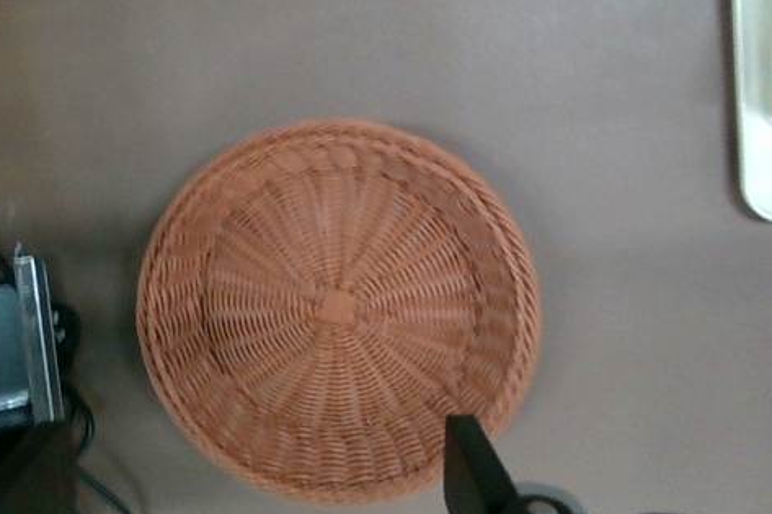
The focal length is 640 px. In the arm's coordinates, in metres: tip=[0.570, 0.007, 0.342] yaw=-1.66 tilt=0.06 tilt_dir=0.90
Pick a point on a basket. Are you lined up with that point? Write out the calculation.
Basket: pixel (338, 305)
Going straight down, the gripper lands at: (350, 226)
Gap right in the picture ~ -0.010 m
Gap up in the picture ~ -0.065 m
Picture right, in the arm's axes = (cos(yaw), sin(yaw)) = (cos(-1.66), sin(-1.66)) = (-0.089, -0.996)
Picture up, in the arm's axes = (-sin(yaw), cos(yaw)) = (0.996, -0.089)
Move = gap right * picture right + gap up * picture up = -0.010 * (-0.089, -0.996) + (-0.065) * (0.996, -0.089) = (-0.064, 0.016) m
Goal = tip + move = (0.570, 0.007) + (-0.064, 0.016) = (0.506, 0.023) m
Length of the move = sqrt((-0.064)**2 + 0.016**2) = 0.066 m
Lined up (within 0.02 m)? 0.066 >= 0.02, so no
